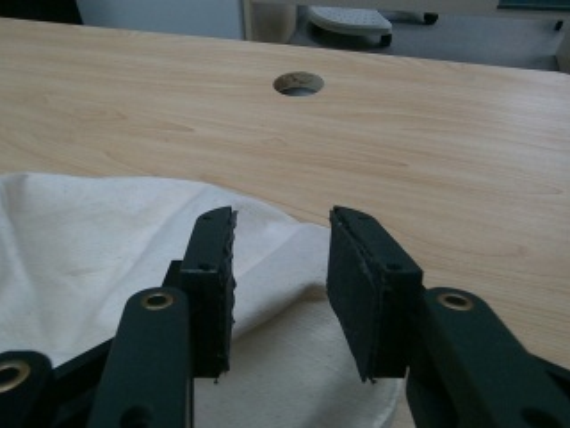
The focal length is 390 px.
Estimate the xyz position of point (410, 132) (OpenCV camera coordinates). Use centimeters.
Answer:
(10.1, -6.6, 32.5)

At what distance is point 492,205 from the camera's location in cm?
26.6

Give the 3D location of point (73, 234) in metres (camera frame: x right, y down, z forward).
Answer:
(-0.119, 0.012, 0.208)

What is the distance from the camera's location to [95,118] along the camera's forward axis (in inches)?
13.66

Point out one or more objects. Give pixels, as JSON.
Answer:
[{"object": "cap", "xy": [40, 248]}]

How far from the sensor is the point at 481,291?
0.22m

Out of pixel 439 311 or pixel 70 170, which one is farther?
pixel 70 170

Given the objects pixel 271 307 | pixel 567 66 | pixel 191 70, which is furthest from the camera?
pixel 567 66

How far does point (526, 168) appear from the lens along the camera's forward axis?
293 millimetres

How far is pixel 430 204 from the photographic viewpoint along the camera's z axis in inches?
10.51

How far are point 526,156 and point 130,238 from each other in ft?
0.94

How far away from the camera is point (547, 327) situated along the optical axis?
0.21 meters

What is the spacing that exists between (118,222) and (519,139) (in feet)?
0.99

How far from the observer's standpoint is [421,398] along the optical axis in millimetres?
70

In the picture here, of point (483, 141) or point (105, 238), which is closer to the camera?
point (105, 238)

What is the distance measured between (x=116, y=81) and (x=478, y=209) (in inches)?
14.16

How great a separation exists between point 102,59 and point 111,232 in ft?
1.04

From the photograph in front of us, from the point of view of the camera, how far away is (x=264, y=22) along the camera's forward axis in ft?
5.08
